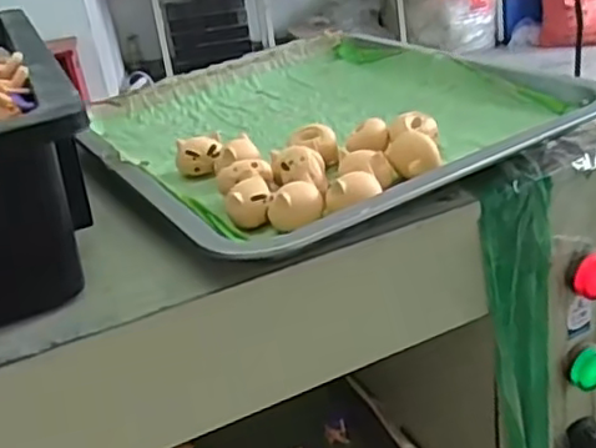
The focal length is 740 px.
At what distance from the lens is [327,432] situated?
613 millimetres

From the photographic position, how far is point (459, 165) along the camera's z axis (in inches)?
14.52

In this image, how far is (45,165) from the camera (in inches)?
12.20

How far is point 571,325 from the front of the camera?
0.444m

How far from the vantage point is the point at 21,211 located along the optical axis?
31.3cm

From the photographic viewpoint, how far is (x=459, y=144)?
441mm

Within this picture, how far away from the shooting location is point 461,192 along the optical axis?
0.388m

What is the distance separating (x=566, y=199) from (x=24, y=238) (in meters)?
0.275

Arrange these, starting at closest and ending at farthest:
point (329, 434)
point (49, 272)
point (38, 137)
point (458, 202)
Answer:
point (38, 137) → point (49, 272) → point (458, 202) → point (329, 434)

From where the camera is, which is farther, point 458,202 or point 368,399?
point 368,399

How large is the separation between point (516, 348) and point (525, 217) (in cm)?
7.9

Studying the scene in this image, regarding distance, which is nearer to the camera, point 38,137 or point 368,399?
point 38,137

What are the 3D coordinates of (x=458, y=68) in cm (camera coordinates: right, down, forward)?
(11.3, -10.9, 51.8)

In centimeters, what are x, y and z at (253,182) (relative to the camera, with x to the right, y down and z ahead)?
(-2.3, -2.1, 38.4)

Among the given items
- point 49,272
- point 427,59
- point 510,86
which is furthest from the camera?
point 427,59

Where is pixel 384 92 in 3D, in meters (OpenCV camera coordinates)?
(0.062, -0.094, 0.530)

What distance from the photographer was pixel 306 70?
2.010ft

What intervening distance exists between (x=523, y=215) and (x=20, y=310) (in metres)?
0.252

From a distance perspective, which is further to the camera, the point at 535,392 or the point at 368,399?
the point at 368,399

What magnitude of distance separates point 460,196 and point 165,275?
0.512 feet

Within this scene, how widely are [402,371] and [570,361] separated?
182 millimetres

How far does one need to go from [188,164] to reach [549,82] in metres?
0.228

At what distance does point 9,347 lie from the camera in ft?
1.038
